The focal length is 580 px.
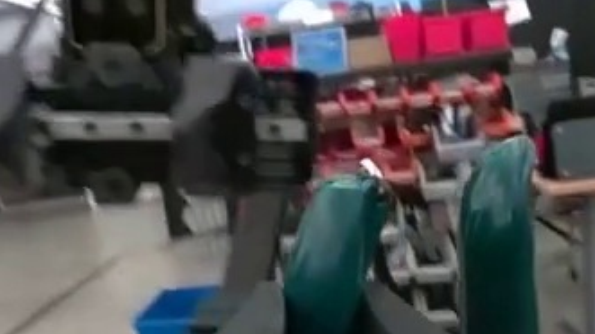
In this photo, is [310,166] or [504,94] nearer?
[310,166]

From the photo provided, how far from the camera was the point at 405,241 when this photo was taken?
6.831 feet

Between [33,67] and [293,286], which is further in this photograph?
[33,67]

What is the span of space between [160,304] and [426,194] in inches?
47.12

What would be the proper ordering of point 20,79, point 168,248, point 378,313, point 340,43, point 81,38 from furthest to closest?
point 168,248
point 340,43
point 81,38
point 20,79
point 378,313

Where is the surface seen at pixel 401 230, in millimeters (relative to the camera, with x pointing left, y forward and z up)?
(-367, 2084, -231)

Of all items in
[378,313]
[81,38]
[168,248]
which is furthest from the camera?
[168,248]

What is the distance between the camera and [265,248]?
52.8 centimetres

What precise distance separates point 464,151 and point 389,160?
0.847 ft

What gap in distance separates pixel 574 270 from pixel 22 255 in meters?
4.297

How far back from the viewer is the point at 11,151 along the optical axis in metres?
0.223

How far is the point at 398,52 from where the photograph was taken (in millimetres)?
2043

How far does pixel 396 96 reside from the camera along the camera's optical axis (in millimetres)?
2053

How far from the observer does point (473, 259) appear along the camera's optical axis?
0.343ft

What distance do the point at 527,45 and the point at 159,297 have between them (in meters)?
3.656

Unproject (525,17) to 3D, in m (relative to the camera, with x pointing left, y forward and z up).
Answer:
(-1.777, 4.744, 1.165)

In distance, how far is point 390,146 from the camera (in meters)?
2.108

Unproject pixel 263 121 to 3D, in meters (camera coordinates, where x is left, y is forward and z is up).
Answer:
(0.016, 0.265, 0.020)

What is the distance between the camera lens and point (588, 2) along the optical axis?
467.7cm

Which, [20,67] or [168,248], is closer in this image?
[20,67]

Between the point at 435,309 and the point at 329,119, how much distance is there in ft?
2.553

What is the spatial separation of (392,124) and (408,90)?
13.2 cm

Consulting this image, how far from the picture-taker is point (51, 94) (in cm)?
24.9
